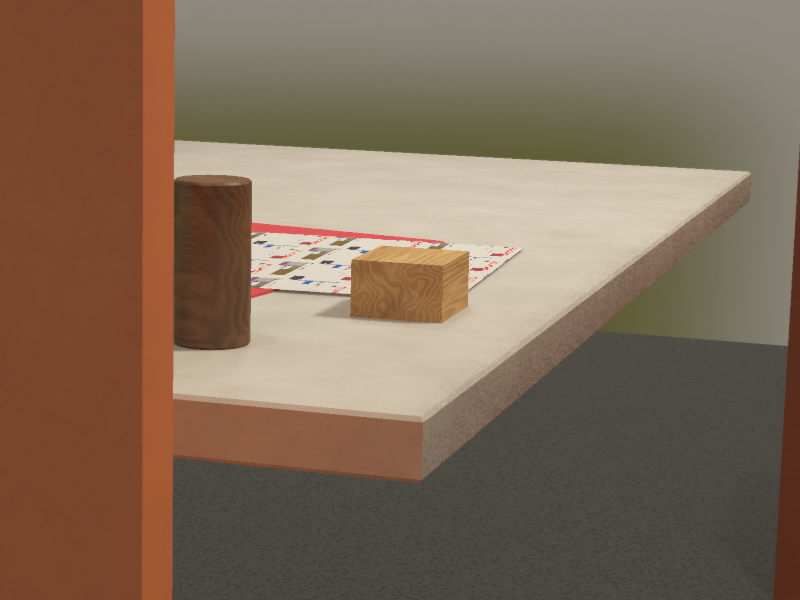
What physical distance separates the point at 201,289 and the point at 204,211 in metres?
0.037

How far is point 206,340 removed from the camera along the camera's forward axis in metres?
0.944

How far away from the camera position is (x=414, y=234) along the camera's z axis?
134.7 cm

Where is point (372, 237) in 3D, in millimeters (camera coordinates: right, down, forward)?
(-18, -41, 1317)

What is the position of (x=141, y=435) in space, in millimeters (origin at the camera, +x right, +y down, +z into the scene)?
(-68, 36, 525)

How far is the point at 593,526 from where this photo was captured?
12.247 feet

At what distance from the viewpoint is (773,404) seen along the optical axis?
479.2 centimetres

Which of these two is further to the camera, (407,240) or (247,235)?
(407,240)

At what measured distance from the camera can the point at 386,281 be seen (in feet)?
3.388

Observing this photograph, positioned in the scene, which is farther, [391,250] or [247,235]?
[391,250]

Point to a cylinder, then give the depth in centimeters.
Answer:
(212, 261), 93.7 centimeters

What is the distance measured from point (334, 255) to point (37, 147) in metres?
0.716

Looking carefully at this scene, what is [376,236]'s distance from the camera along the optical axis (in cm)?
132.2

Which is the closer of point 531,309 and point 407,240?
point 531,309

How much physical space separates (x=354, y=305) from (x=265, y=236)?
0.916 ft

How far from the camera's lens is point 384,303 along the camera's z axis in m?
1.035

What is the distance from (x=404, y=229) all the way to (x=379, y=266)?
0.340m

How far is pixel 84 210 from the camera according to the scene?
1.703 ft
